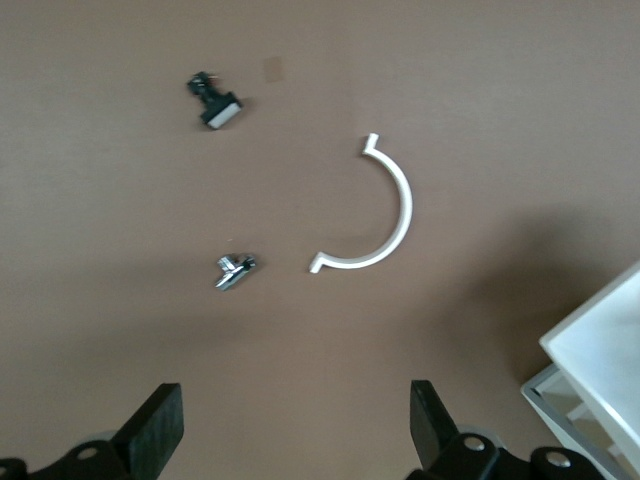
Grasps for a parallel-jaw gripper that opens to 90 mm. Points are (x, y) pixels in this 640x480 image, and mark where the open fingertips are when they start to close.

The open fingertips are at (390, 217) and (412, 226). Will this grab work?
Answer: Yes

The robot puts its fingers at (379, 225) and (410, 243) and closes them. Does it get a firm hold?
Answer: Yes

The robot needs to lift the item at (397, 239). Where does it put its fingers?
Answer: [[387, 223], [409, 233]]

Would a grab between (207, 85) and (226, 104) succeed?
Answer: No

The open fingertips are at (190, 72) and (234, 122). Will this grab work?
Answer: Yes

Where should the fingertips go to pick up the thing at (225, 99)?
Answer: [[198, 131], [236, 82]]

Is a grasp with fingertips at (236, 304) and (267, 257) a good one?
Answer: No

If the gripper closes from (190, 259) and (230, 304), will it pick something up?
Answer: No

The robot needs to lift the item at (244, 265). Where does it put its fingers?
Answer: [[216, 251], [246, 283]]

